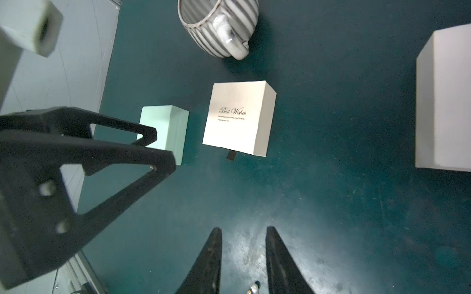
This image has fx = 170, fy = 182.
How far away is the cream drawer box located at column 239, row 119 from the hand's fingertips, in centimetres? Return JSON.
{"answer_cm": 13.0}

